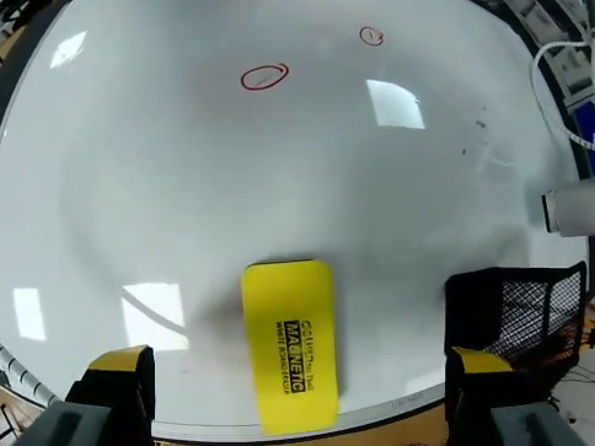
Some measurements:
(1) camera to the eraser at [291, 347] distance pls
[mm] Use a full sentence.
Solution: Relative to the camera, the eraser at [291, 347] sits at a depth of 130 mm.
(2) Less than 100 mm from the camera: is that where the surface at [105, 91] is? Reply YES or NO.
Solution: NO.
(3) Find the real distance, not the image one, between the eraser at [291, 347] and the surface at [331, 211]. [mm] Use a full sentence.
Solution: Going straight from the eraser at [291, 347] to the surface at [331, 211] covers 90 mm.
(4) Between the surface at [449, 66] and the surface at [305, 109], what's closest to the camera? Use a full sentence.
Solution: Between the surface at [449, 66] and the surface at [305, 109], the one more in the foreground is the surface at [305, 109].
